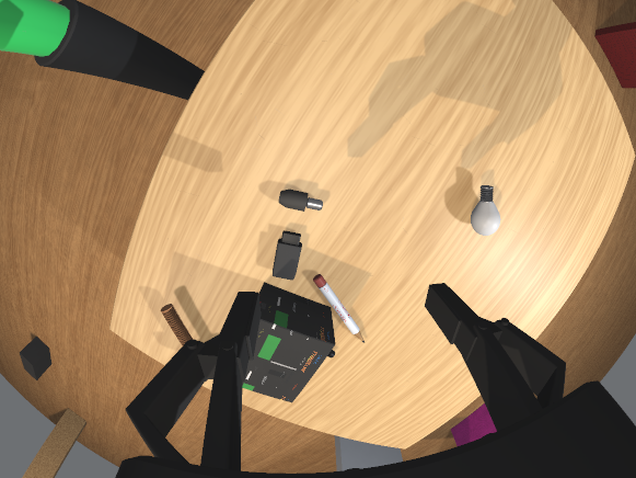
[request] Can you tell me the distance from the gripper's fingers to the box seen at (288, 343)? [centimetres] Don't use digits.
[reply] ten centimetres
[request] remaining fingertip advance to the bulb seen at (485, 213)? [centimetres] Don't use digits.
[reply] eight centimetres
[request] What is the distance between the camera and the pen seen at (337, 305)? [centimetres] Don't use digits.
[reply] twenty-six centimetres
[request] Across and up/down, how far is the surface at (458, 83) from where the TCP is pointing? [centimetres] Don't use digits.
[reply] right: twelve centimetres, up: fifteen centimetres
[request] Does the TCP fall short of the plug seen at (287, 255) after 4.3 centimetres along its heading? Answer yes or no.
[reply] yes
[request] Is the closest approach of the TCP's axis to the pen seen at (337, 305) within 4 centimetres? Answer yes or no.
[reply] no
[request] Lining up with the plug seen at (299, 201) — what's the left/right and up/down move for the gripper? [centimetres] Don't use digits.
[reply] left: three centimetres, up: four centimetres
